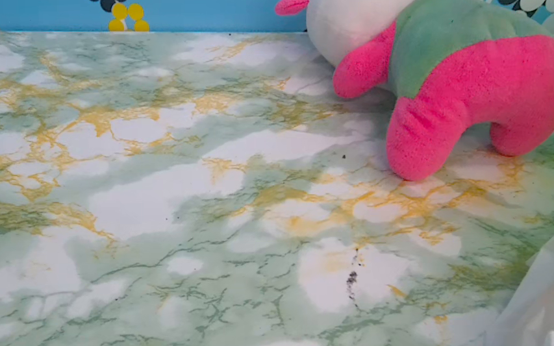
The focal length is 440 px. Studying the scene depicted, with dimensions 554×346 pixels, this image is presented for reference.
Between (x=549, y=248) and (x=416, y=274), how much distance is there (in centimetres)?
6.1

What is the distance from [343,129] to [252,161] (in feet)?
0.233

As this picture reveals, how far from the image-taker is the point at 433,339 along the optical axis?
20.5cm

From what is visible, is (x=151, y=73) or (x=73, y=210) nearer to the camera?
(x=73, y=210)

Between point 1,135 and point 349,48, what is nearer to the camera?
point 1,135

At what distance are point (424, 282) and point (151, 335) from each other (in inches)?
5.38

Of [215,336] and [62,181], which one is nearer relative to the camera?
[215,336]

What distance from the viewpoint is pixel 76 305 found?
7.38 inches

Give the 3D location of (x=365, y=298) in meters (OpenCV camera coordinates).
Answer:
(0.042, 0.057, 0.216)

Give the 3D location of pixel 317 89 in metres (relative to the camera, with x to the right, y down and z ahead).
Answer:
(0.028, -0.057, 0.345)

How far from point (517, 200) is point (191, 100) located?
215 mm

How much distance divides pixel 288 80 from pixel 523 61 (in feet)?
0.495

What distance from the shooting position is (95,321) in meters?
0.183

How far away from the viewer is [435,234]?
253 millimetres

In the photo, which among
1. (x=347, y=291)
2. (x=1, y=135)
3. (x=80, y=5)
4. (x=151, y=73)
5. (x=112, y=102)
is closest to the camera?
(x=347, y=291)

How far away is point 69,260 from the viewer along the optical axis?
0.205 metres

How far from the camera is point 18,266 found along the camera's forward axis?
0.648 feet

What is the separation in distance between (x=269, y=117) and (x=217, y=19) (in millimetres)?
159

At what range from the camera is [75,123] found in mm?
283

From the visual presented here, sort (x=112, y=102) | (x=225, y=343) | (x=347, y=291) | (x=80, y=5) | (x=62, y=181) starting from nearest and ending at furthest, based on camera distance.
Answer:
(x=225, y=343) < (x=347, y=291) < (x=62, y=181) < (x=112, y=102) < (x=80, y=5)

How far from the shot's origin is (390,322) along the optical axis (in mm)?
207

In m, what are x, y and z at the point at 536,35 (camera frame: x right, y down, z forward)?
(0.132, -0.065, 0.263)

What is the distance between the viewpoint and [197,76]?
1.114 feet
